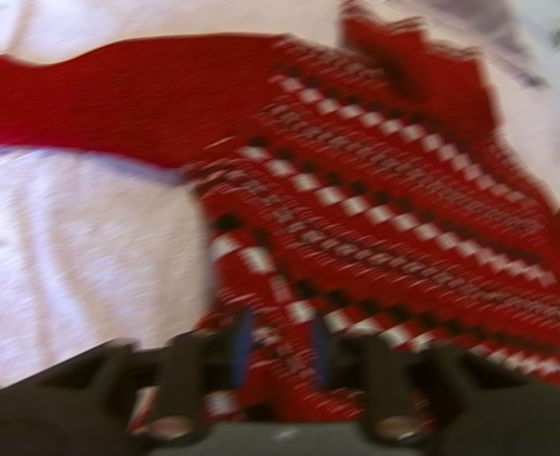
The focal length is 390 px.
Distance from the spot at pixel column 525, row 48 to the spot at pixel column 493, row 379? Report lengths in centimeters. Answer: 63.2
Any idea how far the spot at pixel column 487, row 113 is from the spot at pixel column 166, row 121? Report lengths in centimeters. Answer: 35.5
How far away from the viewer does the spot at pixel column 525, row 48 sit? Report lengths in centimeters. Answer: 49.1
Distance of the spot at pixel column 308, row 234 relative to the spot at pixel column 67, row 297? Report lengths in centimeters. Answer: 16.5
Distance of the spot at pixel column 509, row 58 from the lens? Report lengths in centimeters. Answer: 49.2
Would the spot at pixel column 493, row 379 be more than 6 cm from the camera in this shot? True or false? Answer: true
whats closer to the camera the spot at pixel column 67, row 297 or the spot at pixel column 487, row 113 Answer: spot at pixel column 67, row 297
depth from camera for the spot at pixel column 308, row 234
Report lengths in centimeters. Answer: 27.0
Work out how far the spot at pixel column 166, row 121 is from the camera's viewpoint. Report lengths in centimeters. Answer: 28.3
